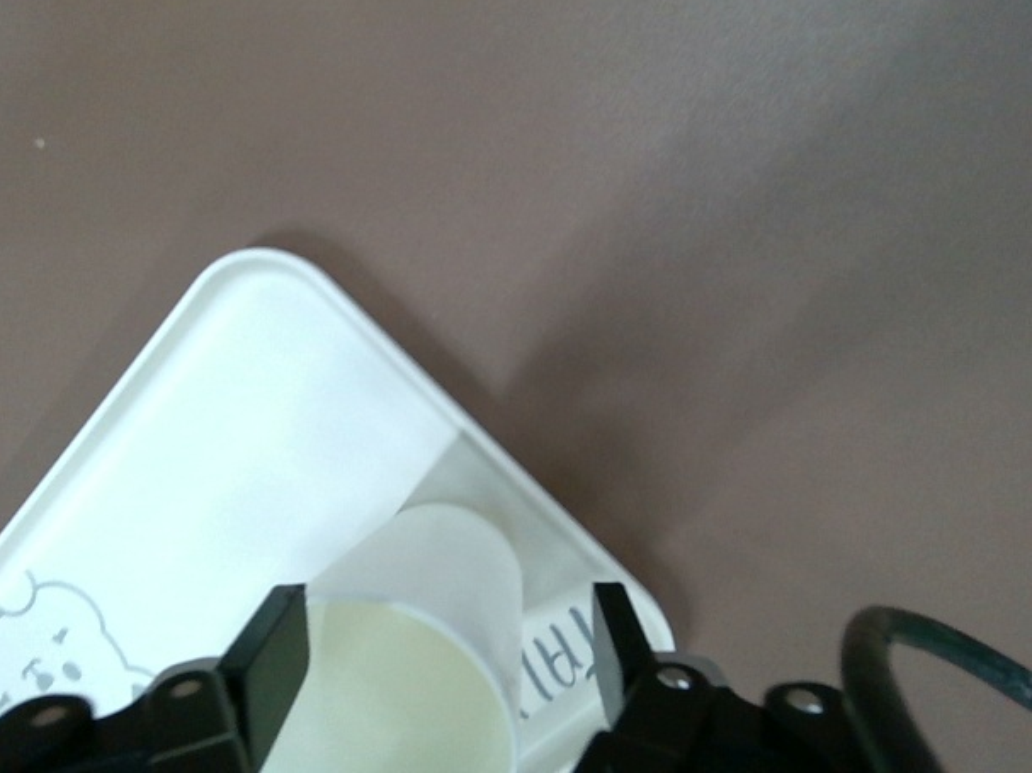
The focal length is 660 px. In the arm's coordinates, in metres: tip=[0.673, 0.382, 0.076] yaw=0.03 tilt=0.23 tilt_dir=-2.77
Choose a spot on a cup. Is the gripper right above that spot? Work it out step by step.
Cup: at (410, 687)
Where the gripper would land: (448, 607)
Offset right in the image ≈ -0.003 m
Offset up in the image ≈ -0.010 m
Image right, in the arm's axes = (cos(yaw), sin(yaw)) = (cos(0.03), sin(0.03)) = (1.000, 0.030)
Image up, in the arm's axes = (-sin(yaw), cos(yaw)) = (-0.030, 1.000)
Move = offset right × image right + offset up × image up = -0.003 × (1.000, 0.030) + (-0.010) × (-0.030, 1.000) = (-0.003, -0.010) m
Goal = tip + move = (0.673, 0.382) + (-0.003, -0.010) = (0.670, 0.372) m
Distance to move = √((-0.003)² + (-0.010)²) = 0.010 m
Lined up (within 0.02 m)? 0.010 < 0.02, so yes
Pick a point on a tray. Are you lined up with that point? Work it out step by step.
Tray: at (271, 425)
Where the gripper would land: (448, 607)
Offset right in the image ≈ -0.086 m
Offset up in the image ≈ 0.023 m
Image right, in the arm's axes = (cos(yaw), sin(yaw)) = (cos(0.03), sin(0.03)) = (1.000, 0.030)
Image up, in the arm's axes = (-sin(yaw), cos(yaw)) = (-0.030, 1.000)
Move = offset right × image right + offset up × image up = -0.086 × (1.000, 0.030) + 0.023 × (-0.030, 1.000) = (-0.087, 0.020) m
Goal = tip + move = (0.673, 0.382) + (-0.087, 0.020) = (0.586, 0.402) m
Distance to move = √((-0.087)² + 0.020²) = 0.089 m
Lined up (within 0.02 m)? 0.089 ≥ 0.02, so no
